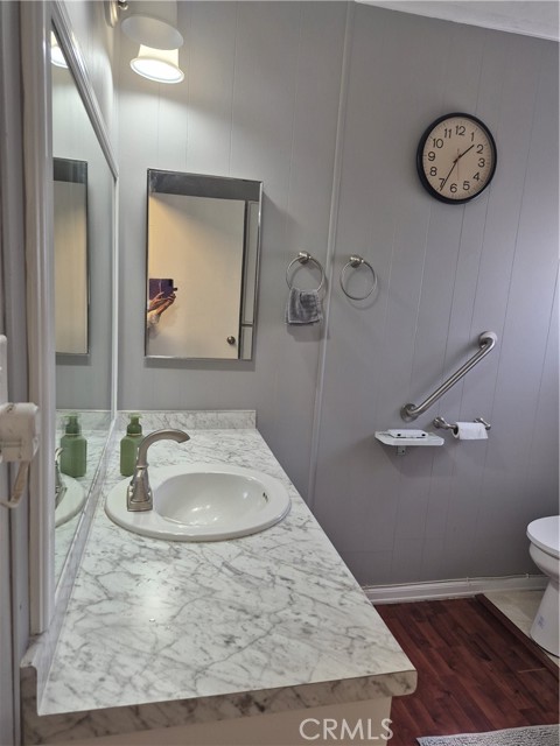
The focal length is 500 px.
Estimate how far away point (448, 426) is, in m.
2.107
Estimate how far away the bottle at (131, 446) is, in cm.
141.3
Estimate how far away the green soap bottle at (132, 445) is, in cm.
141.3
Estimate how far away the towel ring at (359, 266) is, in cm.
193.9
